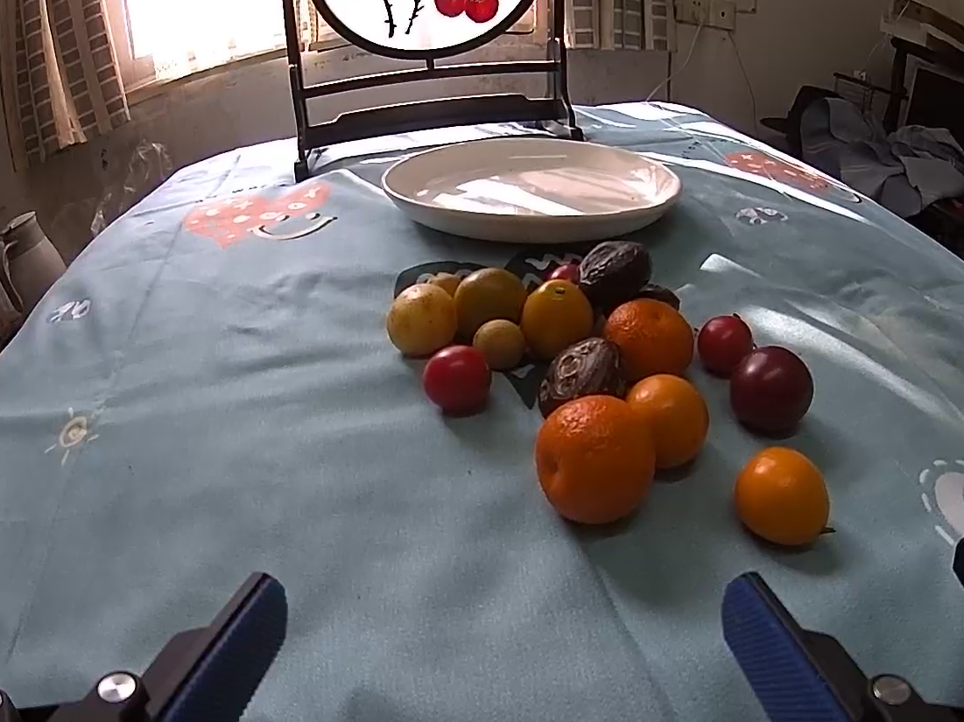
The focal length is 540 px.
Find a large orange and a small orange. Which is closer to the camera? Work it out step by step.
Large orange: at (596, 461), depth: about 17.7 cm
Small orange: at (669, 402), depth: about 20.1 cm
Depths: 17.7 < 20.1
Closer to the camera: large orange
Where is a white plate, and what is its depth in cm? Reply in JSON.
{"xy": [509, 188], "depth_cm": 46.6}
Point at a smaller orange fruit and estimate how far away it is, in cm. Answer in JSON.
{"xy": [781, 493], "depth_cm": 17.1}
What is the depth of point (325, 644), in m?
0.16
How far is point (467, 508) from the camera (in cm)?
20.4
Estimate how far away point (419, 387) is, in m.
0.26
